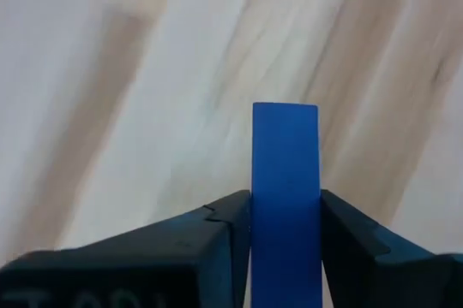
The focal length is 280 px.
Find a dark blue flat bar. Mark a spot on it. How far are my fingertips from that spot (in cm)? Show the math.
Where the fingertips would meet: at (281, 205), depth ≈ 11.0 cm
Dark blue flat bar: at (285, 172), depth ≈ 9.9 cm
Forward = object depth - fingertip depth = 9.9 - 11.0 = -1.1 cm
Right of the fingertips ≈ 0.0 cm
Down from the fingertips ≈ -1.4 cm
Straight-line distance = √(forward² + right² + down²) = √((-1.1)² + 0.0² + (-1.4)²) = 1.8 cm
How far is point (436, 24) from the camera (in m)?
0.163
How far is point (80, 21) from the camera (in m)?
0.166
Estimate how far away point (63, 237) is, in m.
0.163
